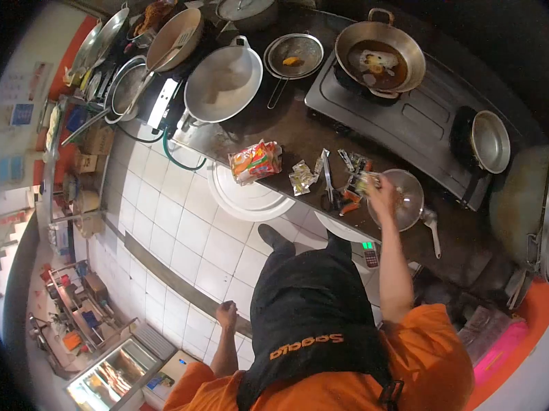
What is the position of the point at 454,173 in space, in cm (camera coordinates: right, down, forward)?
(57.1, -10.5, 48.2)

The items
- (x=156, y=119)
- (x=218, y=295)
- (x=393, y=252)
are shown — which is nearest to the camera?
(x=393, y=252)

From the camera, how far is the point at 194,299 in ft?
5.713

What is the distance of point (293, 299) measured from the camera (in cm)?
48.7

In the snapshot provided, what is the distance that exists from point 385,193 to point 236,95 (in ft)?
2.066

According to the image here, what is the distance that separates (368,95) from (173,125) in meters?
0.791

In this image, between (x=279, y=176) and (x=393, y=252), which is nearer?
(x=393, y=252)

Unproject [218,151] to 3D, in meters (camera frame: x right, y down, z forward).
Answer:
(-0.216, -0.206, 0.764)

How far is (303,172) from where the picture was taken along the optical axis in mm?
690

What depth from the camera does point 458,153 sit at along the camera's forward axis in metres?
0.461

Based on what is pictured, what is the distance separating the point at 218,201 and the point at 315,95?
702mm

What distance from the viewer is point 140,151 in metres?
1.707

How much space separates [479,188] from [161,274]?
2.403 meters

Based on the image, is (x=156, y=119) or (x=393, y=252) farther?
(x=156, y=119)

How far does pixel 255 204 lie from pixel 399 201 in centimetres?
62.0

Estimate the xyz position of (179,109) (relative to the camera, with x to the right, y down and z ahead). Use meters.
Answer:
(-0.430, -0.422, 0.797)

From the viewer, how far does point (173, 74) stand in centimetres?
67.3

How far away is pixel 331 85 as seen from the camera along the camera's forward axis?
52.8 centimetres

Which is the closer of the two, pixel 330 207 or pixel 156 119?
pixel 330 207

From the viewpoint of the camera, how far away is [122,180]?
1.814 m

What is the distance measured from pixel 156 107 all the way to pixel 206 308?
1.671 meters

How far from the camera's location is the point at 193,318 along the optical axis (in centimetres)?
178.0

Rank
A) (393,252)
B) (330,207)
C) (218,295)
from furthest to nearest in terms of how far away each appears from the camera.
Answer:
1. (218,295)
2. (330,207)
3. (393,252)
